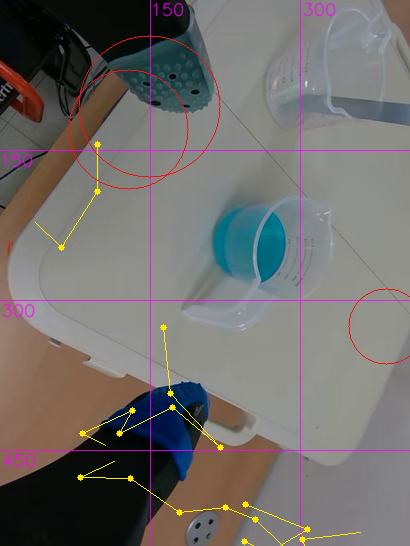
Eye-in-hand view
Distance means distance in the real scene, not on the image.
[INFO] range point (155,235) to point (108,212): 0.048 m
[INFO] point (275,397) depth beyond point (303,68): 0.121 m
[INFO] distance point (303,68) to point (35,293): 0.306 m
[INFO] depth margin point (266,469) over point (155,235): 0.449 m
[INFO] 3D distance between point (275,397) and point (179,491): 0.398 m
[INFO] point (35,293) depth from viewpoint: 0.275 m
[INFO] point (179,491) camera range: 0.665 m
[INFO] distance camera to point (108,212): 0.297 m
